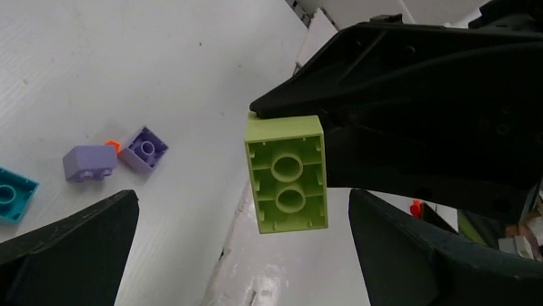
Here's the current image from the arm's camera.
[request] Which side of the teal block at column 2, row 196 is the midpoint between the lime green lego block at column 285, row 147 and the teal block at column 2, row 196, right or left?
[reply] right
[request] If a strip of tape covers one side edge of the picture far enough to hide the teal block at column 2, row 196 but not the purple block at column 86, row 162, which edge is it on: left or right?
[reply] left
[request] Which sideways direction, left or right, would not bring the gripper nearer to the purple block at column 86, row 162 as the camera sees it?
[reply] right
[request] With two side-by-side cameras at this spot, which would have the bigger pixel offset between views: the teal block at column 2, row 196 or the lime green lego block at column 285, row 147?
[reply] the lime green lego block
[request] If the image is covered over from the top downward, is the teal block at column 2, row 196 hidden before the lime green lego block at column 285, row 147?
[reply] no
